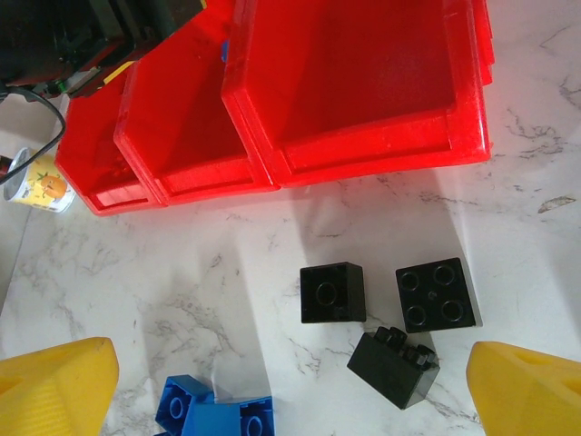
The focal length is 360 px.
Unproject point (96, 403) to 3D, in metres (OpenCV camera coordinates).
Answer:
(-0.047, 0.044, 0.086)

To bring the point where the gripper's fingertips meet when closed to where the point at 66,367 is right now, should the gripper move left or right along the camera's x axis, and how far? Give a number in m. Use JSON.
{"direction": "left", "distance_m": 0.048}

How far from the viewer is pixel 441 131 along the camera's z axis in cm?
16.4

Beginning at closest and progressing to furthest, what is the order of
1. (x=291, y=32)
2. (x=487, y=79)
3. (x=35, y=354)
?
(x=35, y=354)
(x=487, y=79)
(x=291, y=32)

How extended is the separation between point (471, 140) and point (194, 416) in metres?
0.222

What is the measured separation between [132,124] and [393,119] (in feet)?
0.644

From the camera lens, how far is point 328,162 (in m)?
0.204

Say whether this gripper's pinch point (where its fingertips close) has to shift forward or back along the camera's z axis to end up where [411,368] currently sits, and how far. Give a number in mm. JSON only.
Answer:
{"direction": "forward", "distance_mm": 62}

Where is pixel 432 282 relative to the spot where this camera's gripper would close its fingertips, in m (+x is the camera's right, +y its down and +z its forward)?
(0.067, -0.007, 0.076)

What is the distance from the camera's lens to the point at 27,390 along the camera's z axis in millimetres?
65

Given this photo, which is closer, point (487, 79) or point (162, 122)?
point (487, 79)

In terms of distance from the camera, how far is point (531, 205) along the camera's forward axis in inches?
6.71

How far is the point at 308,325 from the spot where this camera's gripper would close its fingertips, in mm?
137

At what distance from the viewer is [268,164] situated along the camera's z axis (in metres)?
0.220

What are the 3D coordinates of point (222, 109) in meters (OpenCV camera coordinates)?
(-0.062, -0.103, 0.328)

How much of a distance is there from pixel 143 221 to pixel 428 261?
28.8 centimetres

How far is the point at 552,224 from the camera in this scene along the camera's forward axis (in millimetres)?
164

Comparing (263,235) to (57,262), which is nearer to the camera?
(263,235)

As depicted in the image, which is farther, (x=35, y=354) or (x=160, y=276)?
(x=160, y=276)

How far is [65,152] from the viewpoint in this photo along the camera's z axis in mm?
343

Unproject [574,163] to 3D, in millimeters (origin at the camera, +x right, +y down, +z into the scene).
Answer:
(132, -27, 165)

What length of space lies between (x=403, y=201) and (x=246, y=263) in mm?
125

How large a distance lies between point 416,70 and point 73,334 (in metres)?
0.428

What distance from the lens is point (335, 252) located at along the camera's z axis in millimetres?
227

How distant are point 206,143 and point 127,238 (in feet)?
0.472

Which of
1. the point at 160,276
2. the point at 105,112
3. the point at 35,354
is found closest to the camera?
the point at 35,354

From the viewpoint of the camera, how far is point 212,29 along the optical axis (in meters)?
0.328
